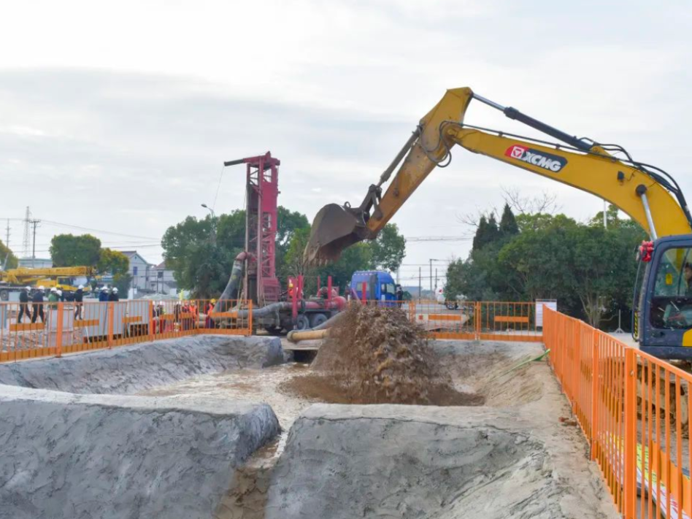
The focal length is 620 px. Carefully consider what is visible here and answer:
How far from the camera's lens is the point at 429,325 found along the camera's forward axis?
16.3 meters

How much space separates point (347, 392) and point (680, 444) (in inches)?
349

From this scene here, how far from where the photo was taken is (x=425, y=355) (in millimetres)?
11224

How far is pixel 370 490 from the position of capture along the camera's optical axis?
19.1 ft

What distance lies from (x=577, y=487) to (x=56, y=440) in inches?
218

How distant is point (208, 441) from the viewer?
6413 mm

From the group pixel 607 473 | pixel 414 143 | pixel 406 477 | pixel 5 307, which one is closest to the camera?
pixel 607 473

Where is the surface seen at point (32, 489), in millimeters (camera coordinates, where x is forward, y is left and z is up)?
(6753, 3448, -2529)

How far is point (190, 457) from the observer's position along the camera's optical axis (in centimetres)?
641

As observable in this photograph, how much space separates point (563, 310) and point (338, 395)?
1561 centimetres

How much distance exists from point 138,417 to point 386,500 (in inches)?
114

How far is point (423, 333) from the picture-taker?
11.6 metres

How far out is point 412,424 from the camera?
5987mm

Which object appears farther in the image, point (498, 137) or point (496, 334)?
point (496, 334)

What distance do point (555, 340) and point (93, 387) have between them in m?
8.00

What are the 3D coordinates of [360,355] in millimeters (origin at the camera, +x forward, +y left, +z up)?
(11220, -272, -1744)

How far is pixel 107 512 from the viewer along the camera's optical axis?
6428mm

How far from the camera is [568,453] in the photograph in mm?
5089

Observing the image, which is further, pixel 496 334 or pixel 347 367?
pixel 496 334

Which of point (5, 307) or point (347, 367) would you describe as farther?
point (347, 367)

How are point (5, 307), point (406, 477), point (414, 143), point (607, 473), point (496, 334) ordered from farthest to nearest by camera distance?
point (496, 334) → point (414, 143) → point (5, 307) → point (406, 477) → point (607, 473)

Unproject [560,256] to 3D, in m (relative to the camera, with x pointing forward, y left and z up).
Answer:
(22.98, -8.02, 0.11)

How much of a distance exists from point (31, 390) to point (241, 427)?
3.18m
